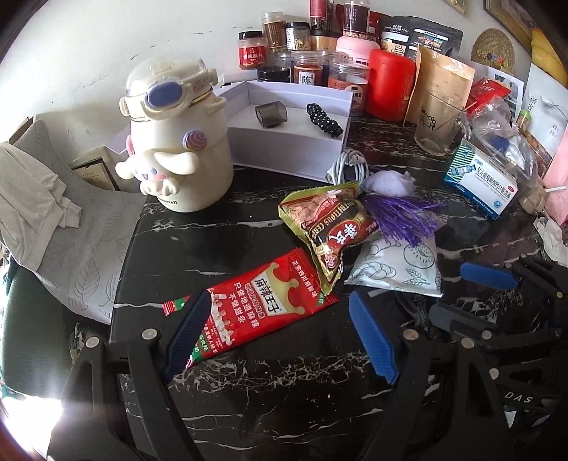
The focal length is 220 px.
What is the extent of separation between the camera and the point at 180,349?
0.228 feet

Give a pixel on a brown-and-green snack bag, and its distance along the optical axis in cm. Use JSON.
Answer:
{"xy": [330, 227], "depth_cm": 18.9}

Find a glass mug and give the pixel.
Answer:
(440, 124)

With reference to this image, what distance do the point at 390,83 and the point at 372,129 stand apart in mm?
129

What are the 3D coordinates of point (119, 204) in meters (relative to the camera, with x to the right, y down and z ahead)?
(-0.662, -0.103, 0.713)

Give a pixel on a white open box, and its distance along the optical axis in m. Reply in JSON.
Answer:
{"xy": [284, 149], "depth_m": 0.273}

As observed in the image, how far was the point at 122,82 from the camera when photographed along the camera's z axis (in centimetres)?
47.5

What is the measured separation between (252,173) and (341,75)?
1.012 feet

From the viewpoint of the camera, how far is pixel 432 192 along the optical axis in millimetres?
288

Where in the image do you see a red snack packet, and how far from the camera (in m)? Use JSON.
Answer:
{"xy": [263, 301], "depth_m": 0.184}

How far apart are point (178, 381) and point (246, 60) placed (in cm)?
68.4

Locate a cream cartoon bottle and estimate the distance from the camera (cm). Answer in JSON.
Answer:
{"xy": [178, 142], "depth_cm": 17.0}

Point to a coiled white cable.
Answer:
[348, 166]

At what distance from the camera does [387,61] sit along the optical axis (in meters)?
0.325

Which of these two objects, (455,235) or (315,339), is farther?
(455,235)

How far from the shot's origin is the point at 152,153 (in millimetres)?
166

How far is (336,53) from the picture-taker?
0.387 meters

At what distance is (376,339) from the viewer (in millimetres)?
75

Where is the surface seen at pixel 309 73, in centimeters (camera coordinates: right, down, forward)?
(6.3, -35.2, 39.8)

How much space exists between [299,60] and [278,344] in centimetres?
52.6

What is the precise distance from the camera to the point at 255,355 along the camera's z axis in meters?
0.164

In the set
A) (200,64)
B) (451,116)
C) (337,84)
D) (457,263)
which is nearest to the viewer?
(200,64)

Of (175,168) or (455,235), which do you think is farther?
(455,235)
